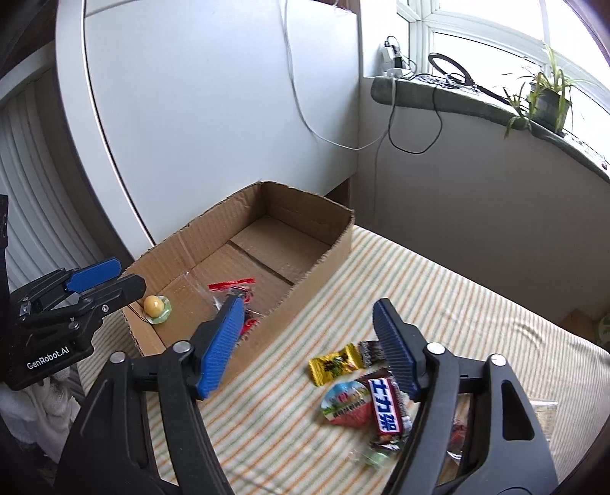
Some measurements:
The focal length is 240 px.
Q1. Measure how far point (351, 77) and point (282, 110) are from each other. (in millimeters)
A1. 268

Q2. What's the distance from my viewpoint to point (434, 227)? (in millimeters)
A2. 631

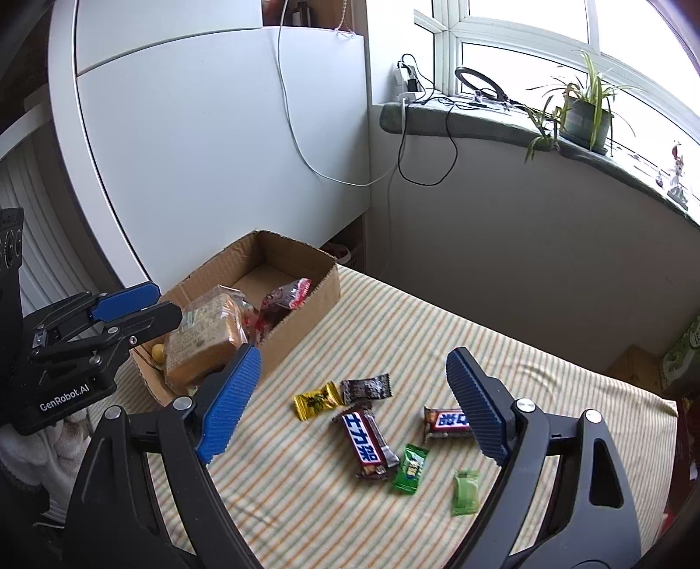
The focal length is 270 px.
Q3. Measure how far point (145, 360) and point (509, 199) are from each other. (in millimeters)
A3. 729

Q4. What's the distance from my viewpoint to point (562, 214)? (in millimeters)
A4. 453

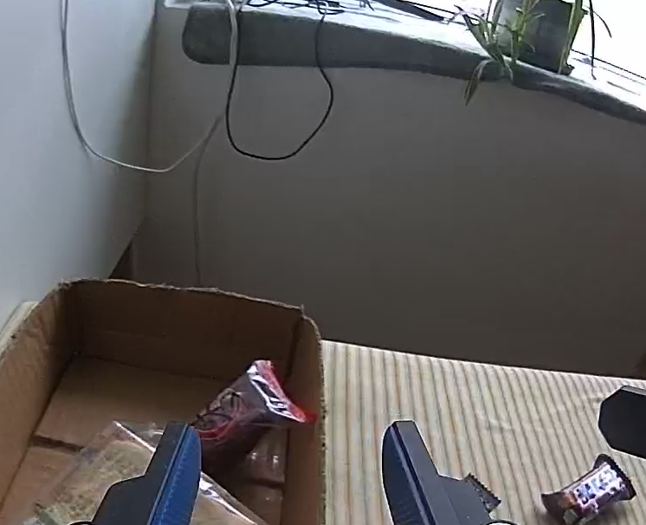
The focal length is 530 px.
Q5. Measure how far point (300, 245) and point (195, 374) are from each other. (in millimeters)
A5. 448

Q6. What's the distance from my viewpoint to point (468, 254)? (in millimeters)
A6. 781

